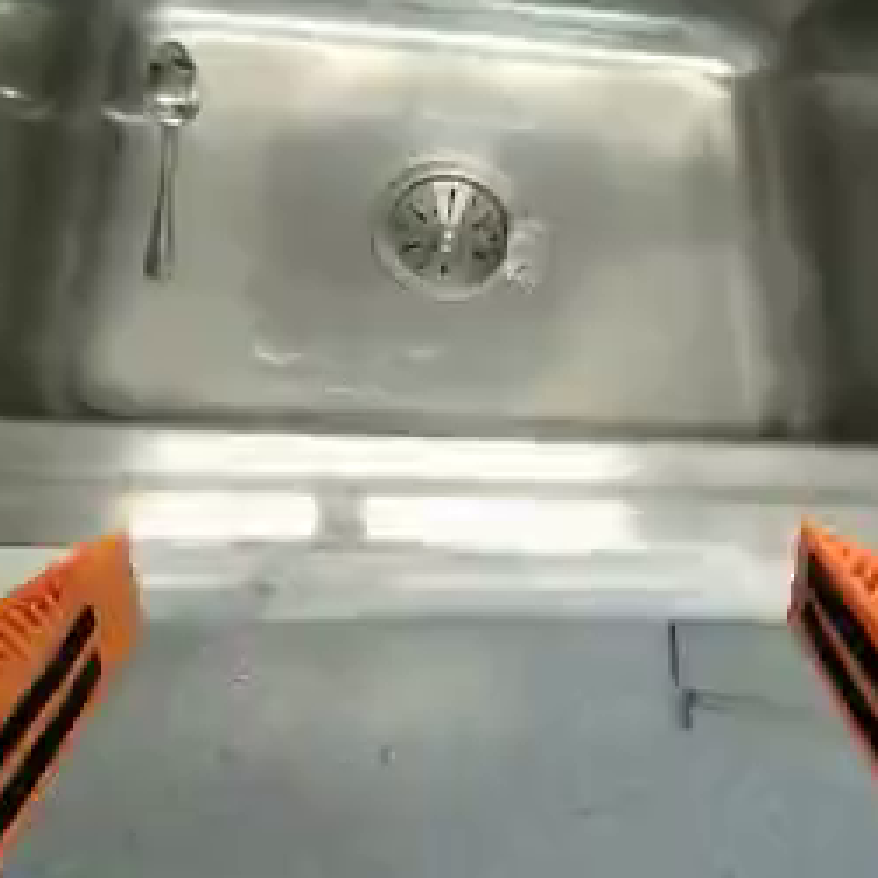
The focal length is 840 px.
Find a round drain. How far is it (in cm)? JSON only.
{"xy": [442, 222], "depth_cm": 59.1}
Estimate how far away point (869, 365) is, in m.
0.506
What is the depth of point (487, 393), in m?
0.553
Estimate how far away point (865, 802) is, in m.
1.133
